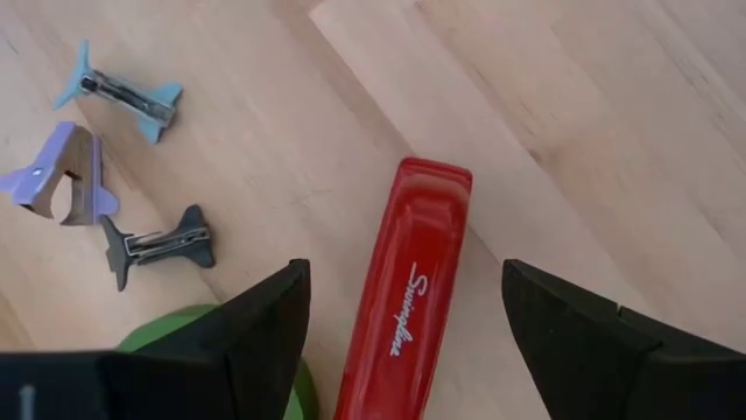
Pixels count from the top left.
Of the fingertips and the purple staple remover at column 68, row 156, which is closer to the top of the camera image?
the purple staple remover at column 68, row 156
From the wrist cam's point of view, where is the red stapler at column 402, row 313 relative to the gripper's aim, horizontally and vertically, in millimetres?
left: 0 mm and down: 28 mm
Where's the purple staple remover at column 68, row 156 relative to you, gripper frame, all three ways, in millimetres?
left: 176 mm, up: 15 mm and forward: 102 mm
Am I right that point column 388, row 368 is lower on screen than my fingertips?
yes
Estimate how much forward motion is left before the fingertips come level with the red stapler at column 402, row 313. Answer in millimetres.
around 24 mm
